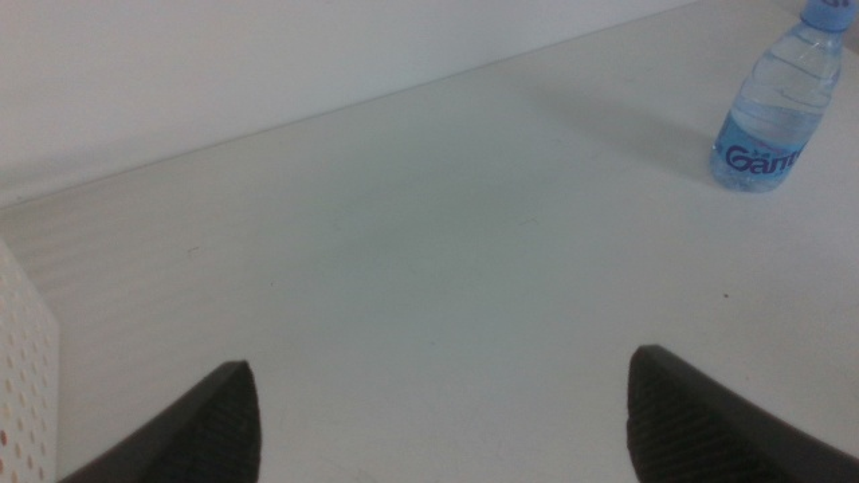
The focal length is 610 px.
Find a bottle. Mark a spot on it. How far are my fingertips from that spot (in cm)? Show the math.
Where the fingertips would meet: pixel (449, 400), depth: about 11.9 cm
Bottle: pixel (771, 114), depth: about 46.4 cm
Ahead = object depth - fingertip depth = 46.4 - 11.9 = 34.5 cm
Right of the fingertips: about 25.5 cm
Down from the fingertips: about -12.7 cm
Straight-line distance = sqrt(ahead^2 + right^2 + down^2) = sqrt(34.5^2 + 25.5^2 + (-12.7)^2) = 44.7 cm
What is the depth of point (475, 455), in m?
0.379
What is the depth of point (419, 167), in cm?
55.7
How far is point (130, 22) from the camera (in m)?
0.474
